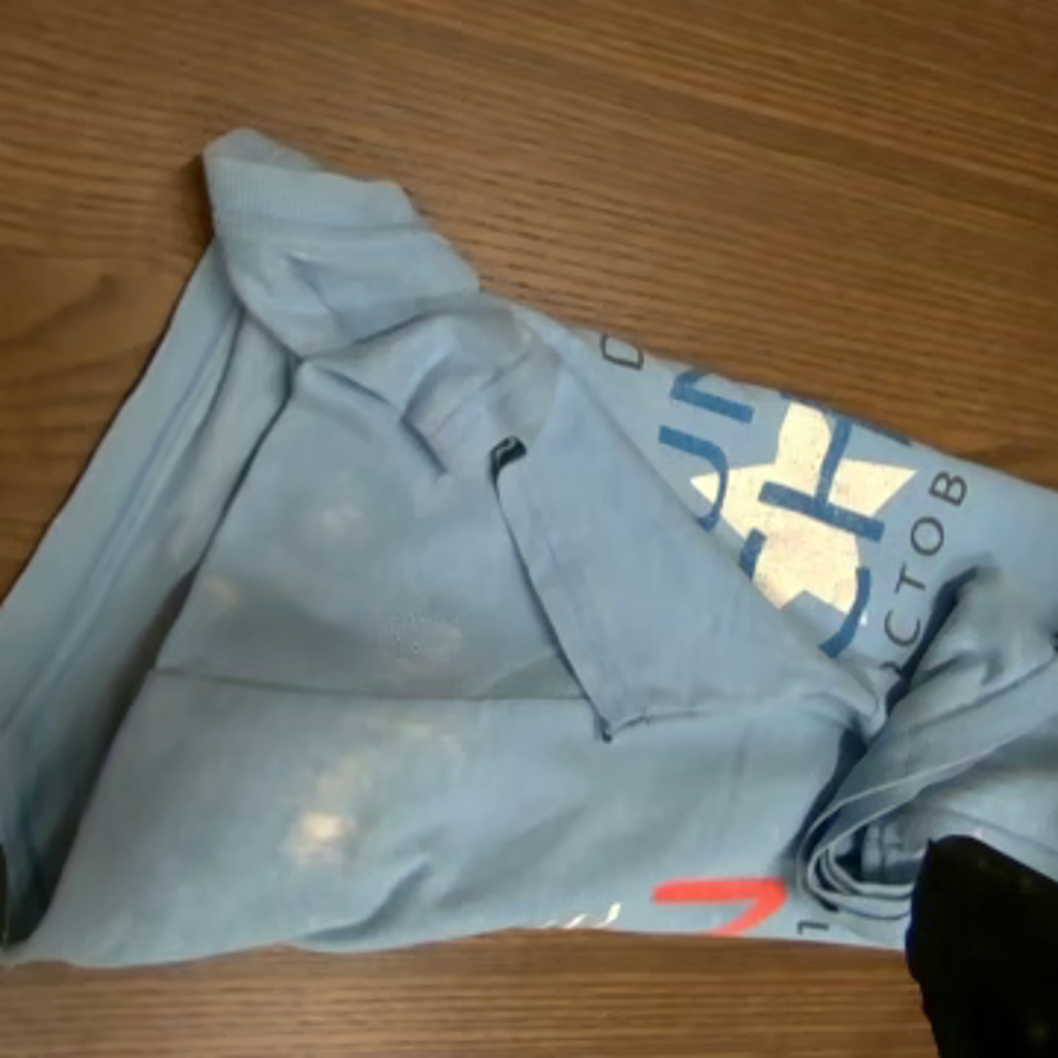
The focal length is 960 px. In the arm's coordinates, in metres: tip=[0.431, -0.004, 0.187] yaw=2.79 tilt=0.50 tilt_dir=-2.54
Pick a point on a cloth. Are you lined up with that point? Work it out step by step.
Cloth: at (509, 633)
Where the gripper would land: (266, 616)
Error right in the image ~ 0.072 m
Error up in the image ~ -0.009 m
Image right, in the arm's axes = (cos(yaw), sin(yaw)) = (cos(2.79), sin(2.79)) = (-0.939, 0.344)
Image up, in the arm's axes = (-sin(yaw), cos(yaw)) = (-0.344, -0.939)
Move = error right * image right + error up * image up = 0.072 * (-0.939, 0.344) + (-0.009) * (-0.344, -0.939) = (-0.065, 0.033) m
Target = tip + move = (0.431, -0.004) + (-0.065, 0.033) = (0.366, 0.029) m
Length of the move = sqrt((-0.065)**2 + 0.033**2) = 0.073 m
Lined up (within 0.02 m)? 0.073 >= 0.02, so no
